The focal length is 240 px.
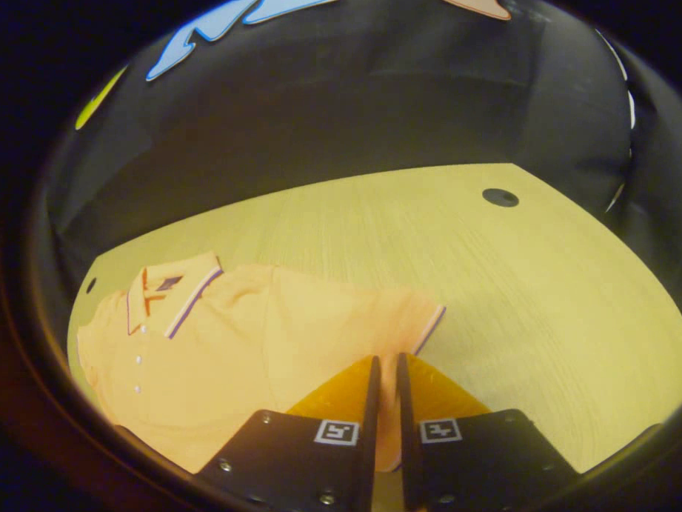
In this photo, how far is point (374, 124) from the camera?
296 millimetres

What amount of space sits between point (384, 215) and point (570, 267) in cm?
20.1

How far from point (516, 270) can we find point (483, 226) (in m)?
0.07

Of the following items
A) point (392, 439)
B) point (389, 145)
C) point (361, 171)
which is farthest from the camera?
point (361, 171)

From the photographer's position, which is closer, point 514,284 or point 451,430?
point 451,430

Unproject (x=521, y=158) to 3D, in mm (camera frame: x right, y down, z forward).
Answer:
(330, -218, 319)

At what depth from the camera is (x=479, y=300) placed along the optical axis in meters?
0.14

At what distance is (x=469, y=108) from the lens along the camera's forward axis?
0.27 m

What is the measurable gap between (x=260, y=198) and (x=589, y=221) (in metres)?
0.48

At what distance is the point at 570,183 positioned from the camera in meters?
0.28

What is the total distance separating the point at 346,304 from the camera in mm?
181

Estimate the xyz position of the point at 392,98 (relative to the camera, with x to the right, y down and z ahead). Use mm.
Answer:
(58, -254, 263)

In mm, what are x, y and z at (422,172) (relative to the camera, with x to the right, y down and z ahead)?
(120, -147, 329)

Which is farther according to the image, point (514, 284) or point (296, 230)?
point (296, 230)

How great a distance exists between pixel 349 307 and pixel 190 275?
20.2cm

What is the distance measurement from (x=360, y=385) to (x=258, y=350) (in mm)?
97

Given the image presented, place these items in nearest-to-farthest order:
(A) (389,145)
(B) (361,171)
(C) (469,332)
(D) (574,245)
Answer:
(C) (469,332), (D) (574,245), (A) (389,145), (B) (361,171)

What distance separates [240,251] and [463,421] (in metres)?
0.26

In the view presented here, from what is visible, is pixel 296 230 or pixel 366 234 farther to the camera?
pixel 296 230

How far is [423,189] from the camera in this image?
0.28 metres

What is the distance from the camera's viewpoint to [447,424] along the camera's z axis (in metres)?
0.06

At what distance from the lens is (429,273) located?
174 millimetres

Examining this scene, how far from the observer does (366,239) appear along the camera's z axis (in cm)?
22.2
